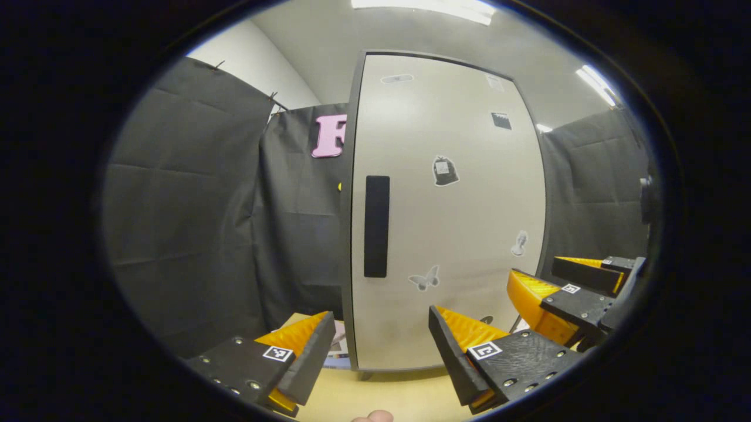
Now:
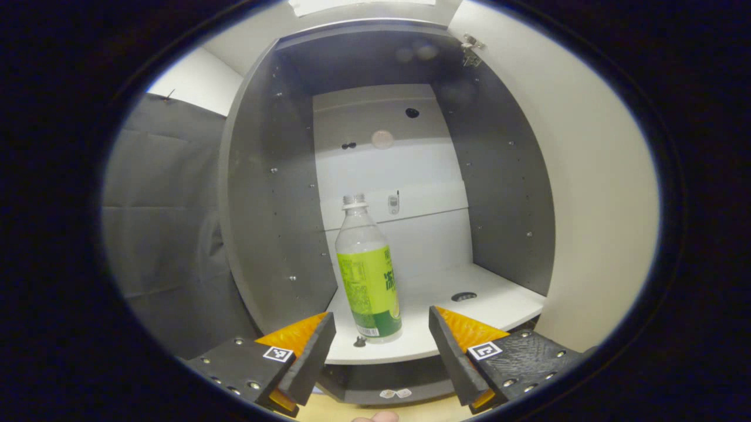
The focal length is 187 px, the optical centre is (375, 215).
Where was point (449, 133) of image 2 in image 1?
hidden
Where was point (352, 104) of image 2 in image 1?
hidden
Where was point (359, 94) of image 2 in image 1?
hidden
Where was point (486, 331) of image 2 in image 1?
on the gripper
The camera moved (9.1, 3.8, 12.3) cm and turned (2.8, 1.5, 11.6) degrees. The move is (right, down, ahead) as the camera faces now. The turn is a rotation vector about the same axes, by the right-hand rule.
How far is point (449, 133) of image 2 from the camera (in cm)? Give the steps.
In image 1: hidden, so can't triangulate
Depth by eye ≈ 45.9 cm
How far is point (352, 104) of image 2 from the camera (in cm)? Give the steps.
In image 1: hidden, so can't triangulate
Depth by eye ≈ 45.4 cm
